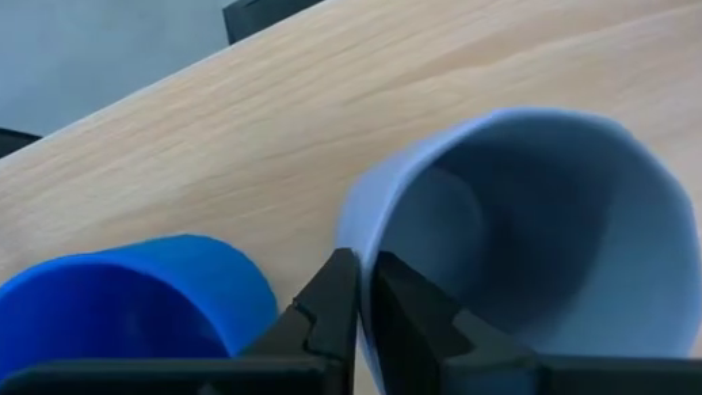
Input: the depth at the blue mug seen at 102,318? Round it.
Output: I'd say 18 cm.
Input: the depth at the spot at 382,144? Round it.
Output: I'd say 21 cm.
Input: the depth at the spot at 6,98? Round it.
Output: I'd say 120 cm.
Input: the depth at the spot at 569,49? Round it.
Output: I'd say 21 cm.
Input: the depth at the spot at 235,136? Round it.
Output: I'd say 21 cm.
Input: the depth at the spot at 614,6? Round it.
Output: I'd say 21 cm.
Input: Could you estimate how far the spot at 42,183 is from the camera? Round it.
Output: About 20 cm.
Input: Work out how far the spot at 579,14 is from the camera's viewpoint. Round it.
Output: 21 cm or so.
